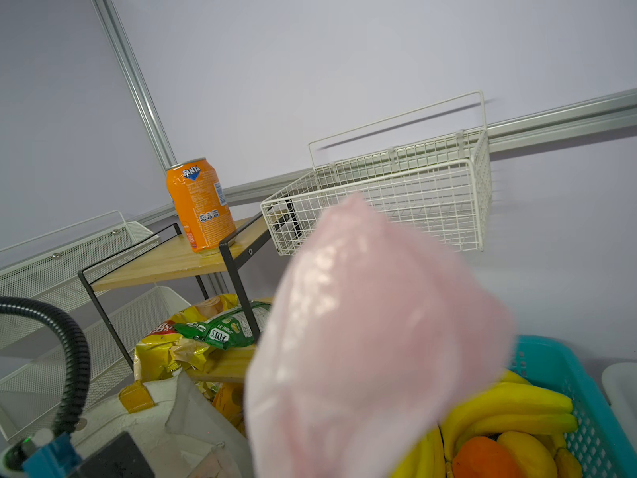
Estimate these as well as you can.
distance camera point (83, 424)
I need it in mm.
337 millimetres
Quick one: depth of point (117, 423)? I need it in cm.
35.1 centimetres
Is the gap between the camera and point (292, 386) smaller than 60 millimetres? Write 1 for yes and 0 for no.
0
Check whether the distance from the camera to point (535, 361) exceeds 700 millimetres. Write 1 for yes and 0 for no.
0
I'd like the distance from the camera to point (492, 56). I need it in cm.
31.5 centimetres
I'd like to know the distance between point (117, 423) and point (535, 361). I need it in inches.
22.7 inches
